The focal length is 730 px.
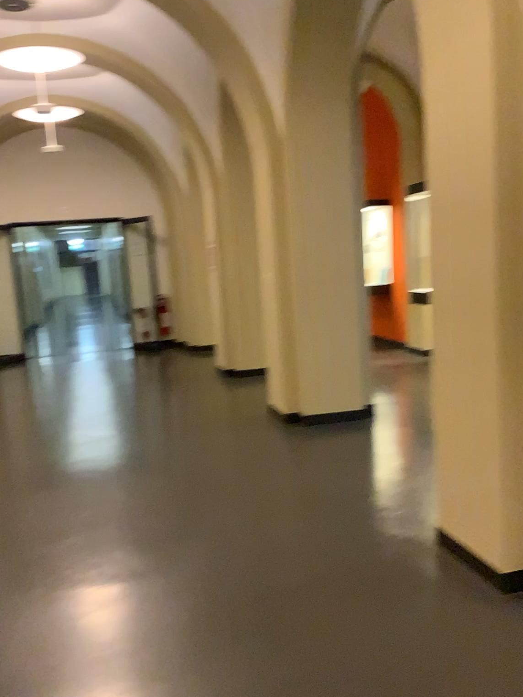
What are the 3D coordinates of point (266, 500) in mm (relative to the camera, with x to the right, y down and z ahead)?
(28, 887, 4253)

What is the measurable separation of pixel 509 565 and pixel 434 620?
0.43 metres

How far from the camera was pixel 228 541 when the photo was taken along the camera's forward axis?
3674mm

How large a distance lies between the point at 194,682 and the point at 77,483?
8.17 ft

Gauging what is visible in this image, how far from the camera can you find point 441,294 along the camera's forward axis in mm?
3387

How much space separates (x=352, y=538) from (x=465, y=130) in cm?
197

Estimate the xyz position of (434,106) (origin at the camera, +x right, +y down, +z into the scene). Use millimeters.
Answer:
(748, -1048, 3198)

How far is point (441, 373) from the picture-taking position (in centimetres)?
346

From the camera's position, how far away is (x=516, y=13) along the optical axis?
274 cm

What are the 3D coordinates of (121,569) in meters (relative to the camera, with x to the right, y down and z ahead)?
(-0.65, 1.04, 3.41)

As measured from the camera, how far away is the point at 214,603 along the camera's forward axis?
3023 mm

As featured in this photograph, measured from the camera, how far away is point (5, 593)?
324 cm

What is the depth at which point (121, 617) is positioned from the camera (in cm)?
296

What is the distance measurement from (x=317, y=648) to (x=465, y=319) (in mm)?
1471

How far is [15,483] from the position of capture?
4.80 meters

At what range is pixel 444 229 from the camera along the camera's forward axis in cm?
329
